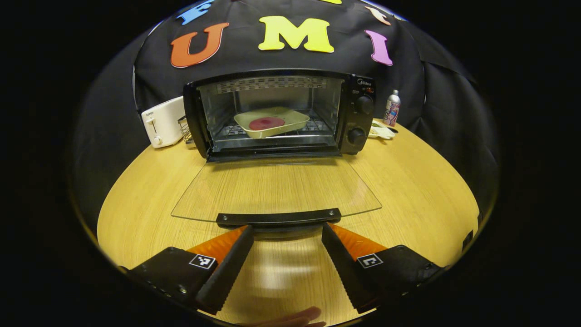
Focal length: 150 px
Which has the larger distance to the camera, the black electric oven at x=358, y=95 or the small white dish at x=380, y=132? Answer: It would be the small white dish.
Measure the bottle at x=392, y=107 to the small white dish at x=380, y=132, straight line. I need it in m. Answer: Estimated: 0.190 metres.
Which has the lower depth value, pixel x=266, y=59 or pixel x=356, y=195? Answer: Closer: pixel x=356, y=195
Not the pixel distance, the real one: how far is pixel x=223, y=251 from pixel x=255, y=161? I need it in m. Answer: Estimated: 0.209 metres.
